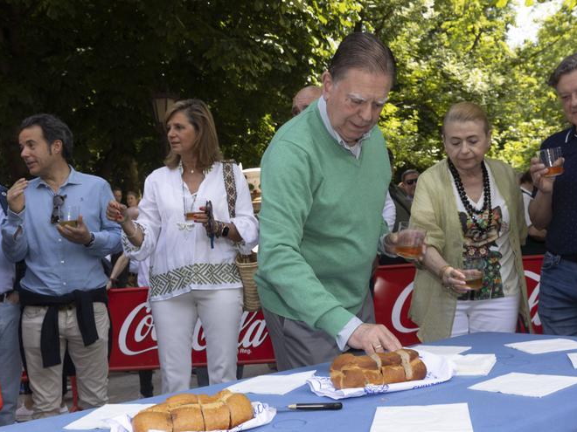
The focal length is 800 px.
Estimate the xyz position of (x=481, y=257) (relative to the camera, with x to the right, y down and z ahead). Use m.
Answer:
(1.00, 0.21, 4.18)

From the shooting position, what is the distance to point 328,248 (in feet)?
10.7

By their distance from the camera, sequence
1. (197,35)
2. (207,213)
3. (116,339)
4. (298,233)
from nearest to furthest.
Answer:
1. (298,233)
2. (207,213)
3. (116,339)
4. (197,35)

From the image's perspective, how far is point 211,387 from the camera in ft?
8.85

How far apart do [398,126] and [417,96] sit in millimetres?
1359

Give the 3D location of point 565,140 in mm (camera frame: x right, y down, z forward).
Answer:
(1558, -423, 4511)

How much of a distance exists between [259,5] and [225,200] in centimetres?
733

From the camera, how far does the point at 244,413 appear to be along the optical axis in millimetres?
2164

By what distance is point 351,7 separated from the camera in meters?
13.4

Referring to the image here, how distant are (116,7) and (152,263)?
8.89 metres

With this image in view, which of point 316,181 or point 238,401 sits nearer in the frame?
point 238,401

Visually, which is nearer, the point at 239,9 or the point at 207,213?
the point at 207,213

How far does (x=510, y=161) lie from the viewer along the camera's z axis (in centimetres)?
2715

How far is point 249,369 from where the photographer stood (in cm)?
901

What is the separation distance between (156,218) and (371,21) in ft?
47.9

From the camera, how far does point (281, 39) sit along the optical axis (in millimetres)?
12557

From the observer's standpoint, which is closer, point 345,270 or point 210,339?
point 345,270

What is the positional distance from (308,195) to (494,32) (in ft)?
88.6

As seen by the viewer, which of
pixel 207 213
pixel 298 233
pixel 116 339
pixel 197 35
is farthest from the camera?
pixel 197 35

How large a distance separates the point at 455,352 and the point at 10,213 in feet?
9.58

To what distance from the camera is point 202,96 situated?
13.1 meters

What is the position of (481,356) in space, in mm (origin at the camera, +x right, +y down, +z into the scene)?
(719, 525, 2995)

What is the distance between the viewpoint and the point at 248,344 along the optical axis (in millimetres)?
7306
